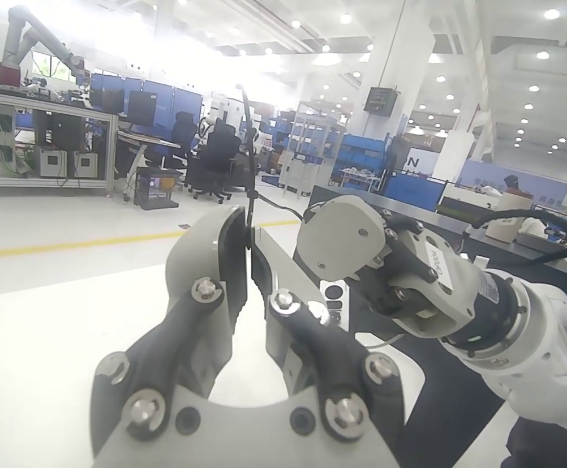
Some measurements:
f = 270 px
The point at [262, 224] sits 3.70 m from the camera.
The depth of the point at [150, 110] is 2.61 m.
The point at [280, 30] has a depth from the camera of 7.47 m.
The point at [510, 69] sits 7.39 m from the camera.
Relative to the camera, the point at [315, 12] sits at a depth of 7.33 m.
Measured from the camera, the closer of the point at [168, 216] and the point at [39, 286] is the point at [39, 286].
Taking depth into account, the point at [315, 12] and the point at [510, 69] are 5.44 m apart.
